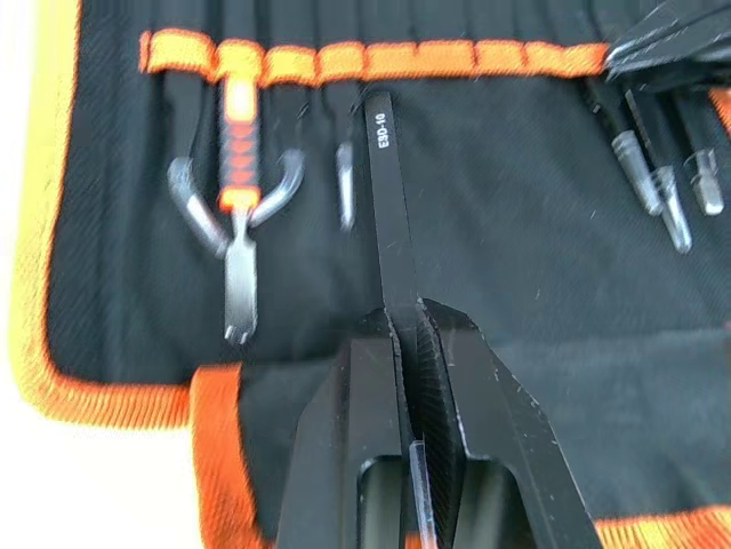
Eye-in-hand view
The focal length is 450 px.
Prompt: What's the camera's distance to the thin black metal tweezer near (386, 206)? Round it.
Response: 13 cm

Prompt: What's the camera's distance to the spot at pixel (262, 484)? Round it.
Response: 11 cm

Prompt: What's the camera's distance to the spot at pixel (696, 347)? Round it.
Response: 14 cm

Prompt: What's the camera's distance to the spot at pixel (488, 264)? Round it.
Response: 13 cm

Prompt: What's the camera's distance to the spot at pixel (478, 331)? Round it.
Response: 8 cm

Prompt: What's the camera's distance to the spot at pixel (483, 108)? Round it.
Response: 15 cm

